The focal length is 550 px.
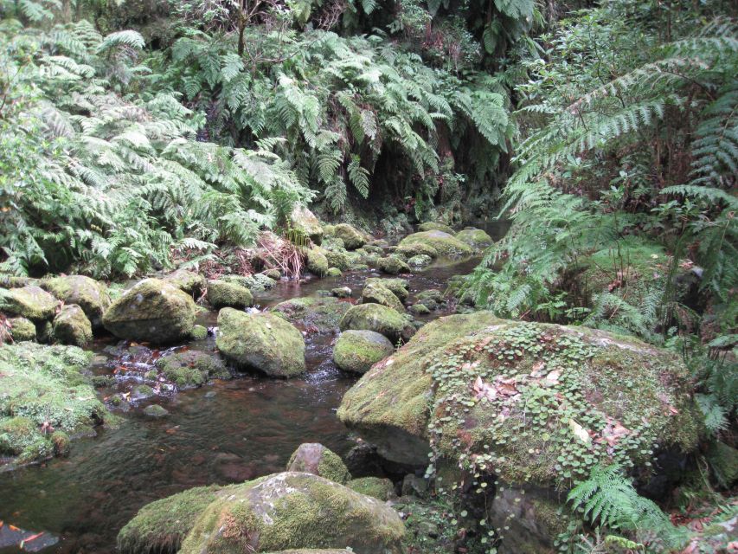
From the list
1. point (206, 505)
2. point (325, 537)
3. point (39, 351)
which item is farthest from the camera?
point (39, 351)

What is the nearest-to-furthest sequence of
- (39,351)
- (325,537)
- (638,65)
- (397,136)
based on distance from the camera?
1. (325,537)
2. (638,65)
3. (39,351)
4. (397,136)

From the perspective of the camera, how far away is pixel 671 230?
3.57 meters

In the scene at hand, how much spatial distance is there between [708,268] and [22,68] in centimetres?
672

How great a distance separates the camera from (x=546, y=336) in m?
2.91

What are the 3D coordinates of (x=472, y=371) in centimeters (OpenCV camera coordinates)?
(54, 49, 285)

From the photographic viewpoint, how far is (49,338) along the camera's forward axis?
215 inches

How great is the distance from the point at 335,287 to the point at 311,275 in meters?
0.85

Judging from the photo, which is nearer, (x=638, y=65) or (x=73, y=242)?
(x=638, y=65)

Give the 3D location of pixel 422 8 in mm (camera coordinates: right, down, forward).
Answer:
(1408, -7050, 14391)

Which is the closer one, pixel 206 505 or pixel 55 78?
pixel 206 505

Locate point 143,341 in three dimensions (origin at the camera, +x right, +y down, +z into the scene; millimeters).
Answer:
(-2408, 687, 5848)

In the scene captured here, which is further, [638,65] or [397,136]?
[397,136]

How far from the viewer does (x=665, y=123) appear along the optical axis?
3635 mm

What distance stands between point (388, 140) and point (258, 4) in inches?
146

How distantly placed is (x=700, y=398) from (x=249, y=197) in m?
7.78

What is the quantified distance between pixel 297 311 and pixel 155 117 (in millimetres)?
4804

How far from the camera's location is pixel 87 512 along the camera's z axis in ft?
10.6

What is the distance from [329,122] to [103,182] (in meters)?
5.30

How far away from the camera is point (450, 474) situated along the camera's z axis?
2688 millimetres

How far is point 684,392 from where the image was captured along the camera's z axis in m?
2.55

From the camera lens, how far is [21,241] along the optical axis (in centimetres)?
618

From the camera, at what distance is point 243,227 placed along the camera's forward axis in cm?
836
